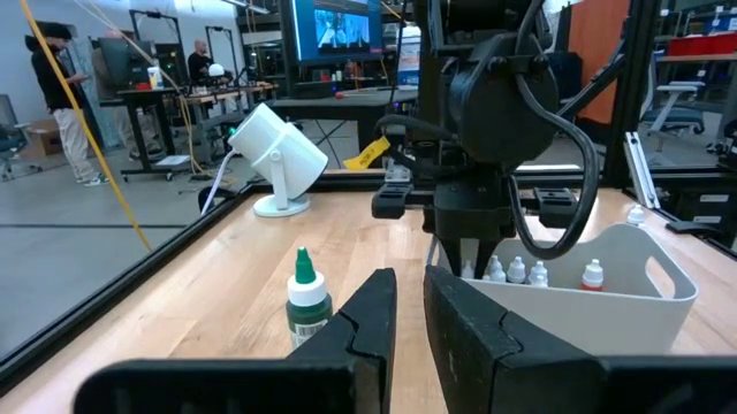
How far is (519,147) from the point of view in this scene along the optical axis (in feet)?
0.777

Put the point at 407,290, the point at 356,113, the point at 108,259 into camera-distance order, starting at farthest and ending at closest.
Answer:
the point at 108,259 → the point at 356,113 → the point at 407,290

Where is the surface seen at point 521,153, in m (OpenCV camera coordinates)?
(0.096, -0.037, 0.238)

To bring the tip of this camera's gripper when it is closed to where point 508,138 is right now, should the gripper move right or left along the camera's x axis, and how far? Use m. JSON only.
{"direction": "right", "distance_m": 0.076}

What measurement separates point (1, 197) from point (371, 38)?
3862 mm

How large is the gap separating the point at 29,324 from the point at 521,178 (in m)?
2.056

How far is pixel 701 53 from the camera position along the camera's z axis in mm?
2986

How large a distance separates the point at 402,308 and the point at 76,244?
2732 mm

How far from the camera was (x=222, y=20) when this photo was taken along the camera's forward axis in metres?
3.526

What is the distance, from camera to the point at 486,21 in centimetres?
27.9

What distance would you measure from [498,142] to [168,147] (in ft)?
13.172

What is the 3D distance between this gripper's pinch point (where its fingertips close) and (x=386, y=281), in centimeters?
1.8

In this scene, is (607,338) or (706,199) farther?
(706,199)

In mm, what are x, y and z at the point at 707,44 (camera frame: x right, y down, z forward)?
(2677, -1330, 2945)

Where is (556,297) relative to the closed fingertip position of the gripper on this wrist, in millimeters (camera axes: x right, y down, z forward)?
(126, 45, 163)

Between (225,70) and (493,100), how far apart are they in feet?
12.152

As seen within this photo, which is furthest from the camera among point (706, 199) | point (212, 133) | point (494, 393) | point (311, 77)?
point (212, 133)

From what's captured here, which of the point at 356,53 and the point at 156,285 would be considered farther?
the point at 356,53

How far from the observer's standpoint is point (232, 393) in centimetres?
3.6

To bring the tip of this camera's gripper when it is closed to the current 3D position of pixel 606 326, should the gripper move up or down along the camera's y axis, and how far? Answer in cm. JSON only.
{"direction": "down", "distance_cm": 6.7}

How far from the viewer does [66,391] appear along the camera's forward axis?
0.307 m

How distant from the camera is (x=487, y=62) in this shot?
0.722ft

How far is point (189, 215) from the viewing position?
266.9 cm

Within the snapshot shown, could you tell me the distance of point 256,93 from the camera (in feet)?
12.320

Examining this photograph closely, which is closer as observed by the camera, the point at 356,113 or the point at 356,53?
the point at 356,113

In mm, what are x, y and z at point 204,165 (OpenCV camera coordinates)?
(-1635, -449, 3629)

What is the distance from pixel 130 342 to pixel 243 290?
120mm
